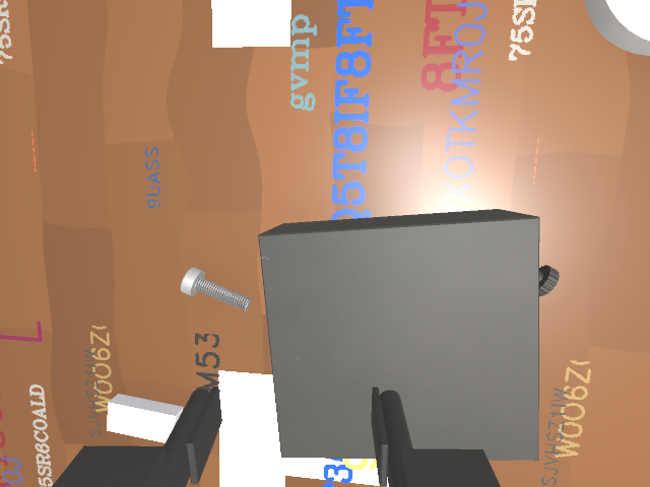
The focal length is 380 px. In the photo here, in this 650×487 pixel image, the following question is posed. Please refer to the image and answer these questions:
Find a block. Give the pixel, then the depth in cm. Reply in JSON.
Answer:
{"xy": [141, 417], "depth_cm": 28.5}

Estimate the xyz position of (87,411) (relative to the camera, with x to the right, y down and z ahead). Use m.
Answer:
(-0.188, 0.133, 0.304)

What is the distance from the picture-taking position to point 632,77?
225 mm

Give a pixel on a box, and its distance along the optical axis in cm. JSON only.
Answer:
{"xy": [405, 331], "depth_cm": 20.0}

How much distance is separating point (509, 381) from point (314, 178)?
16.4 cm

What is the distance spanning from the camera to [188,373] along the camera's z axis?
11.35 inches

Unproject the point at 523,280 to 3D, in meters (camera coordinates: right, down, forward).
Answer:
(0.098, 0.018, 0.190)

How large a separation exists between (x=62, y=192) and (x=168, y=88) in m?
0.110

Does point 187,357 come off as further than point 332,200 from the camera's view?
Yes

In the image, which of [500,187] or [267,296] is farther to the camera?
[500,187]

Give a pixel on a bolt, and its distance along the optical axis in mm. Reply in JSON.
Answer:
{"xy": [211, 288], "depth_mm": 262}

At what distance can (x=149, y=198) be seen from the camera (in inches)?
10.66

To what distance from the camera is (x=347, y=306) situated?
0.202 meters

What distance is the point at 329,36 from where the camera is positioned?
9.48 inches

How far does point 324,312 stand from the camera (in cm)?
20.4

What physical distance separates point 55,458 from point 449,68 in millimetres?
418

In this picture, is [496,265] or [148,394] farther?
[148,394]

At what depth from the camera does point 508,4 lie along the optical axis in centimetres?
22.7

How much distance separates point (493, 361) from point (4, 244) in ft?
1.136

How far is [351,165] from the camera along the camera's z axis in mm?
251
